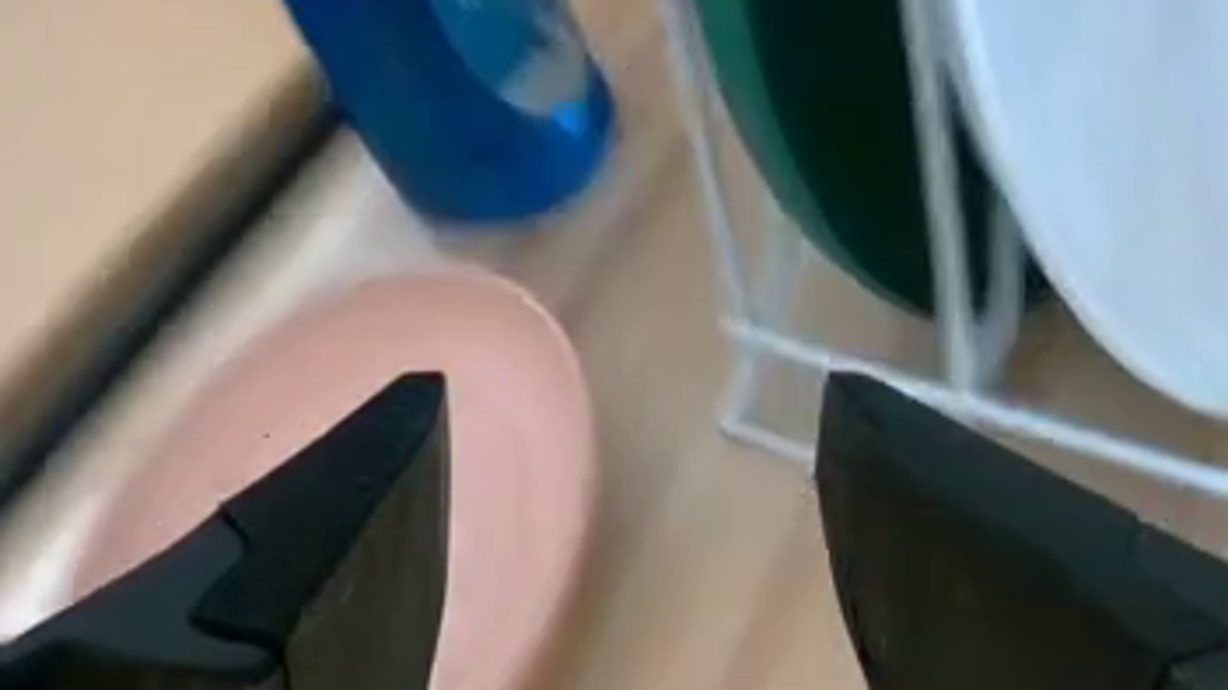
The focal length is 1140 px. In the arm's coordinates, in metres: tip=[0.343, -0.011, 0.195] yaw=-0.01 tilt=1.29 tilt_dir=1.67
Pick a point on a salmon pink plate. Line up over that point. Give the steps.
Salmon pink plate: pixel (516, 439)
Spot straight below the gripper: below the image
Offset right in the image ~ -0.074 m
Offset up in the image ~ 0.177 m
Image right, in the arm's axes = (cos(yaw), sin(yaw)) = (cos(-0.01), sin(-0.01)) = (1.000, -0.010)
Image up, in the arm's axes = (-sin(yaw), cos(yaw)) = (0.010, 1.000)
Move = offset right * image right + offset up * image up = -0.074 * (1.000, -0.010) + 0.177 * (0.010, 1.000) = (-0.072, 0.178) m
New position = tip + move = (0.343, -0.011) + (-0.072, 0.178) = (0.271, 0.167) m
Length of the move = sqrt((-0.072)**2 + 0.178**2) = 0.192 m
Lined up to begin with (within 0.02 m)? 0.192 >= 0.02, so no
